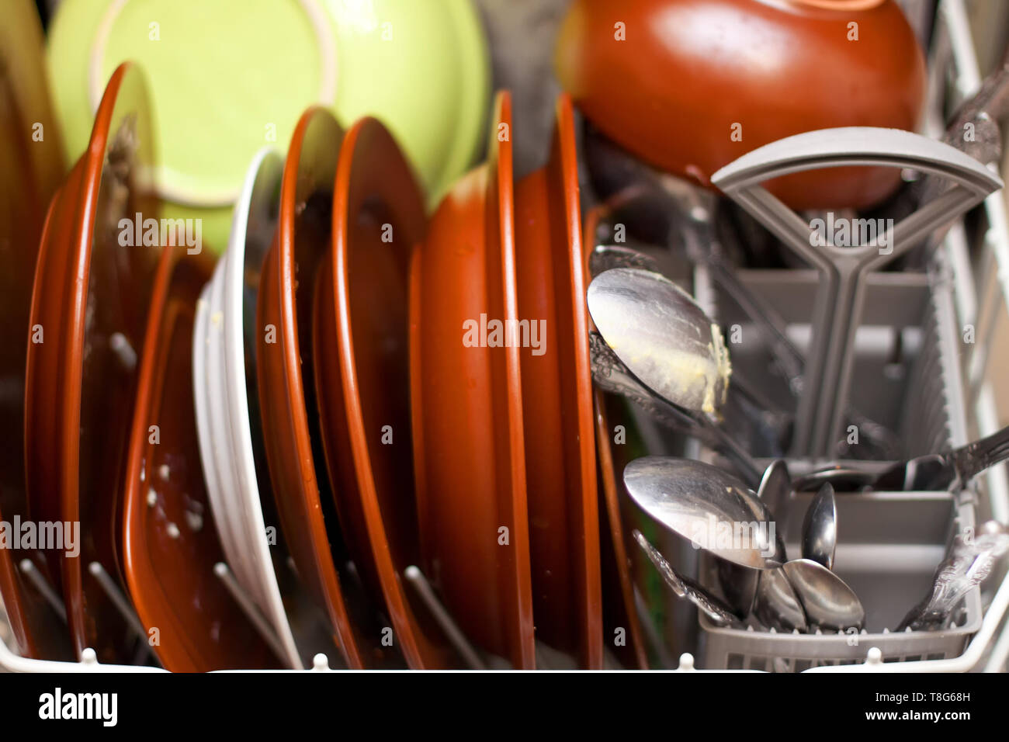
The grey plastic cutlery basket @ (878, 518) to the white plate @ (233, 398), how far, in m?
Around 0.230 m.
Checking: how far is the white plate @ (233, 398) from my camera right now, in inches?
Somewhere near 17.0 in.
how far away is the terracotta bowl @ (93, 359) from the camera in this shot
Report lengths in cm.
Looks like 47.8 cm.
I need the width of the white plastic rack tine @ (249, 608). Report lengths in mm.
I'd say 5 mm.
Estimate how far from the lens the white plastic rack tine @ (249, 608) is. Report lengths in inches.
It's 19.7 in away.
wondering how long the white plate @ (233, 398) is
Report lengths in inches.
It comes to about 6.7 in.
